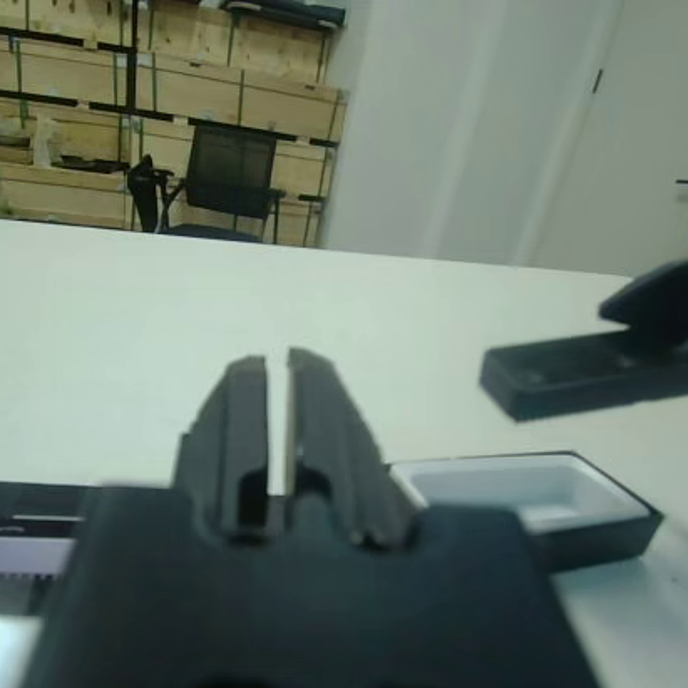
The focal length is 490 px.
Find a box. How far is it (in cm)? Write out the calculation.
Location: (583, 519)
Edge pixels: (454, 458), (643, 552)
Apparent size = √((643 - 454)² + (552 - 458)²) = 211 px
Physical size ≈ 8.2 cm
Distance from the camera = focal length × physical size / apparent size = 490 × 8.2 / 211 = 19.0 cm
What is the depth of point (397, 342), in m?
0.391
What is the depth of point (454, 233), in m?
2.475
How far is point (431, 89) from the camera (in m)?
2.166
